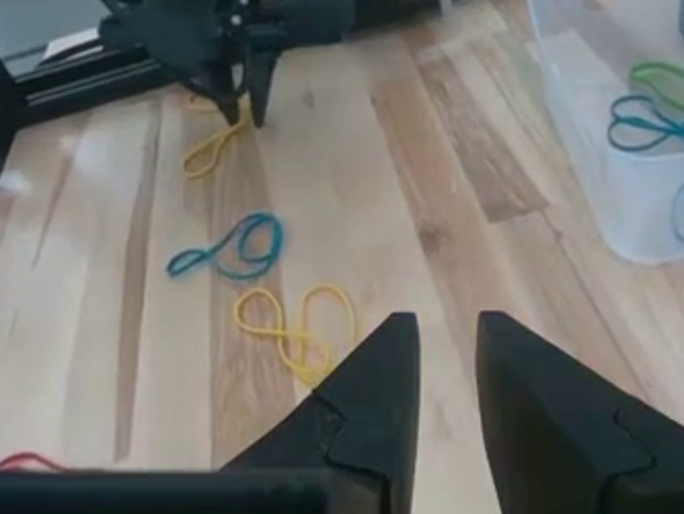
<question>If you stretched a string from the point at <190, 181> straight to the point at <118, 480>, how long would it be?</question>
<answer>48.6 centimetres.</answer>
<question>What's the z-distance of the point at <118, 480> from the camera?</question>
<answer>3.8 centimetres.</answer>
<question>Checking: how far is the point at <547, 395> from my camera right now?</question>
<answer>7.5 centimetres.</answer>
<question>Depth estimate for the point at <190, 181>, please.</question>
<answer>50.8 centimetres.</answer>
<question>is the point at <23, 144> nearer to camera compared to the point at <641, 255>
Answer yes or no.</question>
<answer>No.</answer>
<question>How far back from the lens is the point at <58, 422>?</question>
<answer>38.3 centimetres.</answer>
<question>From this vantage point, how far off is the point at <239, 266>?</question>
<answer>43.1 centimetres.</answer>
